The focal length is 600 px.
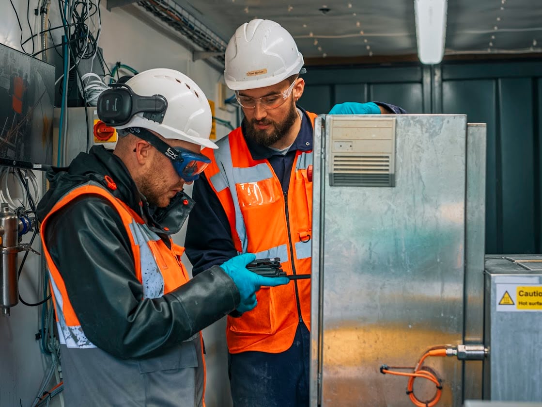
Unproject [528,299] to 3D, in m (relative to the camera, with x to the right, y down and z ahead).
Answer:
(0.55, 0.20, 1.28)

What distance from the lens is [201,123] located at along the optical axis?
69.7 inches

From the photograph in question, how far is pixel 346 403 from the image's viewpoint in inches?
56.1

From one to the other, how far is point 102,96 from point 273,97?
65cm

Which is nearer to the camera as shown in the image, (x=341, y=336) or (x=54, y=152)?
(x=341, y=336)

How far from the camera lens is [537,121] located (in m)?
4.69

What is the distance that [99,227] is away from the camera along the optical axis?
57.2 inches

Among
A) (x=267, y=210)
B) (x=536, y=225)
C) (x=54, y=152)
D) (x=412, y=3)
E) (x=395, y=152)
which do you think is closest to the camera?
(x=395, y=152)

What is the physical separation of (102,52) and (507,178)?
325 cm

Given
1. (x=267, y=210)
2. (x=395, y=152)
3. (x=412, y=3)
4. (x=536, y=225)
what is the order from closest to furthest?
(x=395, y=152)
(x=267, y=210)
(x=412, y=3)
(x=536, y=225)

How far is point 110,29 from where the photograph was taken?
3101mm

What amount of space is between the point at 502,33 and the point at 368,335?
3499 millimetres

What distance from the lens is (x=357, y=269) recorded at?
140 centimetres

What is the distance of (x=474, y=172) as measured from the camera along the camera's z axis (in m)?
1.37

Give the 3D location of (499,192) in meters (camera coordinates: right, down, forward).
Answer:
(1.79, -0.08, 4.72)

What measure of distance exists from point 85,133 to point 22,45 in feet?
1.43

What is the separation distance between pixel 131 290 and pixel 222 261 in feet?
2.08

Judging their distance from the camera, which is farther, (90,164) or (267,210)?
(267,210)

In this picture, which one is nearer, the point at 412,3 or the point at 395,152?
the point at 395,152

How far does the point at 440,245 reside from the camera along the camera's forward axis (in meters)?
1.37

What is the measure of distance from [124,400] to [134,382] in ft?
0.17

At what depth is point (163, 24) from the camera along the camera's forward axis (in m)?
3.67

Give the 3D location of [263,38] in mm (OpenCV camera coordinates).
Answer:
(-27, -577, 2098)
